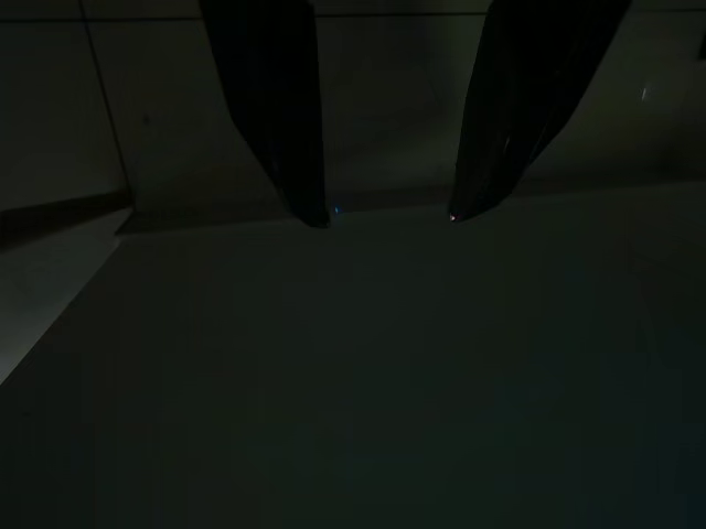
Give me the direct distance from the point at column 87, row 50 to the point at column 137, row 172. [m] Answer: 0.173
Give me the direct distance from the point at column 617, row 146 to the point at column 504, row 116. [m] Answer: 0.901
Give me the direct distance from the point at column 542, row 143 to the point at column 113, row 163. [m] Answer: 0.720
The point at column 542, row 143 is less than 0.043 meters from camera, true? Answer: no
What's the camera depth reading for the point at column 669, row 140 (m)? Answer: 0.826
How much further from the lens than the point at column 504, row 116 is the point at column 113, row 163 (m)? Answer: 0.585
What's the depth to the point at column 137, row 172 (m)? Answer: 0.676
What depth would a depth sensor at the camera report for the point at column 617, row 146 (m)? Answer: 0.815
